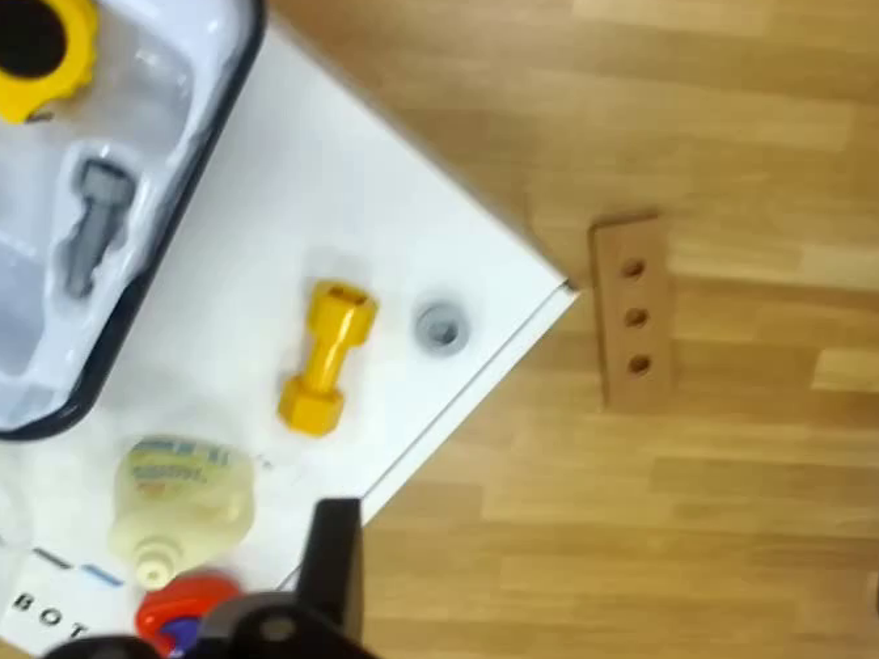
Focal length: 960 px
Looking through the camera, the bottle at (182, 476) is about forty-one centimetres away.
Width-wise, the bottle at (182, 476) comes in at six centimetres.
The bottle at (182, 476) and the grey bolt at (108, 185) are thirteen centimetres apart.
